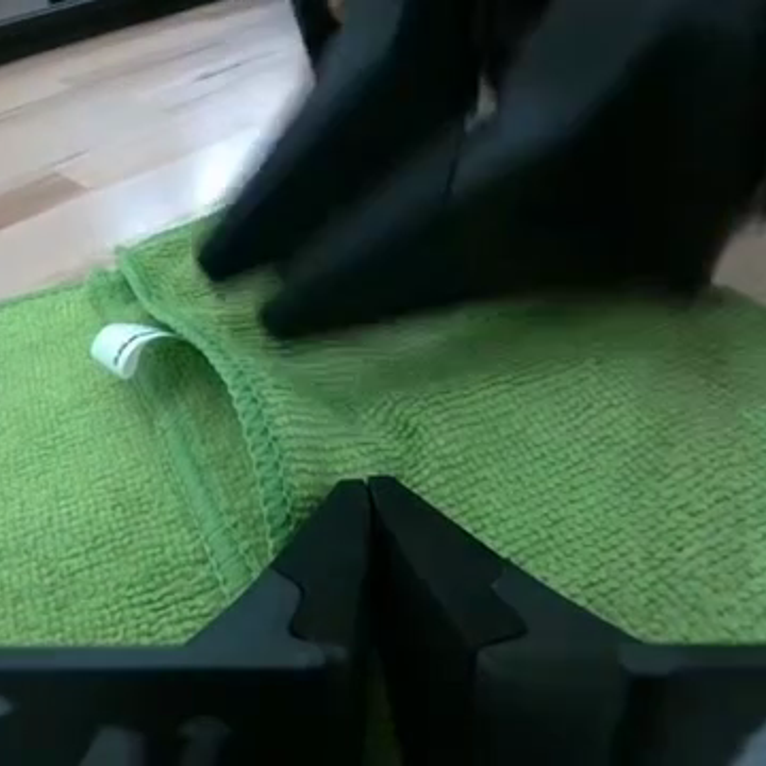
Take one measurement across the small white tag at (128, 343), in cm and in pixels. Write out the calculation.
True size ≈ 1.4 cm
Opposite edges: (103, 365), (151, 325)
Size in pixels = √((151 − 103)² + (365 − 325)²) = 62 px
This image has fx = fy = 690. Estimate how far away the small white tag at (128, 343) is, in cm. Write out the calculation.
Distance from the camera = focal length × true size ÷ size in pixels = 690 × 1.4 ÷ 62 = 15.6 cm
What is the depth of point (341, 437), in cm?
12.3
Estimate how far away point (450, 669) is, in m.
0.066
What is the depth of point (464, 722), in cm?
6.2
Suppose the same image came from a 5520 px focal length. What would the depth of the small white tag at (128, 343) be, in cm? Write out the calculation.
Distance from the camera = focal length × true size ÷ size in pixels = 5520 × 1.4 ÷ 62 = 124.6 cm
